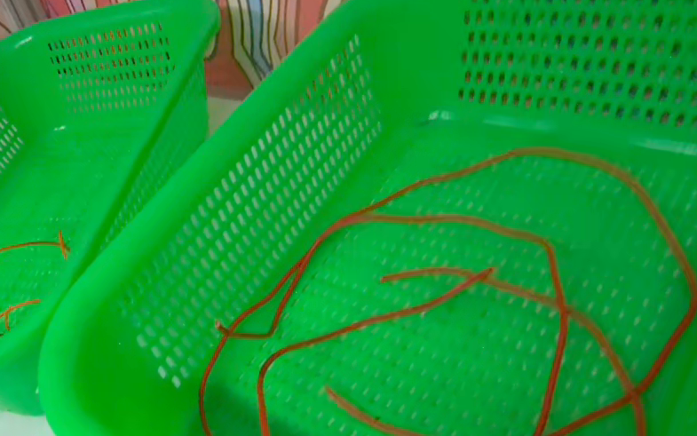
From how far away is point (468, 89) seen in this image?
47.4 centimetres

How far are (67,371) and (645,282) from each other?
0.976 feet

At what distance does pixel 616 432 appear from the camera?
30.6cm

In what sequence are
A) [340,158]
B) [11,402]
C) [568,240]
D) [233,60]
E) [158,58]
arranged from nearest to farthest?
[11,402] → [568,240] → [340,158] → [158,58] → [233,60]

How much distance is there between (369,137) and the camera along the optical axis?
0.465 m

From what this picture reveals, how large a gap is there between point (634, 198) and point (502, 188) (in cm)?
6.8

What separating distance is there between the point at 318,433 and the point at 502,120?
0.837 feet

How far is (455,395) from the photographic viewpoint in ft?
1.066

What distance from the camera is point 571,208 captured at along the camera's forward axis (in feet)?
1.339

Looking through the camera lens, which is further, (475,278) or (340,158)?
(340,158)

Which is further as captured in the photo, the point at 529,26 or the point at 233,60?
the point at 233,60

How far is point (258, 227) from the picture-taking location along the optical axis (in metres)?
0.380

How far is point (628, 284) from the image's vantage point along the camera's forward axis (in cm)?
36.4

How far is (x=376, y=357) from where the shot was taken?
0.346 meters

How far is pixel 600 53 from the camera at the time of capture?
428 mm

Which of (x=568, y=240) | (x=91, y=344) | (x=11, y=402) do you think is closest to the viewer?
(x=91, y=344)

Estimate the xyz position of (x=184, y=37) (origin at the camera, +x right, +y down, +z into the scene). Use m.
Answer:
(-0.140, -0.141, 0.501)

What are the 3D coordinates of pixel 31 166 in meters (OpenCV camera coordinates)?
(-0.316, -0.052, 0.548)

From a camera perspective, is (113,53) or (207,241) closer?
(207,241)

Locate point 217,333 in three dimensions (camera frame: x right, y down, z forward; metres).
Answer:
(-0.081, 0.066, 0.356)

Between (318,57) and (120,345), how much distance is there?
220 millimetres

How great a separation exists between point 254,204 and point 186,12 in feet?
0.675

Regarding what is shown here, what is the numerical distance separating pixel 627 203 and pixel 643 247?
0.106 feet
